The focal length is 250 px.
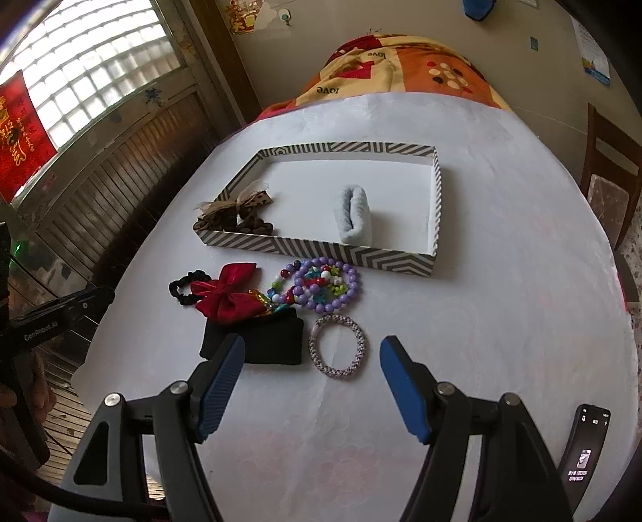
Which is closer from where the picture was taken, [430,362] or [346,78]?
[430,362]

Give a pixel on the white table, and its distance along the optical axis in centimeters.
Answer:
(502, 281), 20.6 centimeters

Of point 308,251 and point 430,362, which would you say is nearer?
point 430,362

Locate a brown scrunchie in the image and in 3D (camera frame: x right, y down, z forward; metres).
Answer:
(257,227), at (-0.071, -0.063, 0.320)

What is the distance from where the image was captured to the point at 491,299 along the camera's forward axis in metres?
0.201

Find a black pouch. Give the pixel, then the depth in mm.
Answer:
(257, 341), 221 mm

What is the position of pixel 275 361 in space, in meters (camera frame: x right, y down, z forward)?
(-0.032, 0.079, 0.213)

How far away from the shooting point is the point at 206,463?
17.8 centimetres

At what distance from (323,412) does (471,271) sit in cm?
20.7

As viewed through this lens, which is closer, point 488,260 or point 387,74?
point 488,260

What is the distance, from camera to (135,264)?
0.404 metres

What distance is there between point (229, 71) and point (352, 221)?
2.707ft

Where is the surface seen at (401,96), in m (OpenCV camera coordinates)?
(0.190, -0.369, 0.385)

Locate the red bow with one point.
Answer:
(228, 297)

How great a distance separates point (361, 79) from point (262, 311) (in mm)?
561

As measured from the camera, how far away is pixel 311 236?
31.0cm

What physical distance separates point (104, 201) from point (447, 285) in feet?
2.206

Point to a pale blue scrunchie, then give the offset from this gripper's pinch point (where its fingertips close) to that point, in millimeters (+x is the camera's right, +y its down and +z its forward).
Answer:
(353,219), offset (45, -94, 122)

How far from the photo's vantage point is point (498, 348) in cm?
17.3

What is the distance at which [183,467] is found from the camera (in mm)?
41

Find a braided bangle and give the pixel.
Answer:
[338, 347]

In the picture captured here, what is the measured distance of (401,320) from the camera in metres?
0.220

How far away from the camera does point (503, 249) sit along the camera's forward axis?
225mm
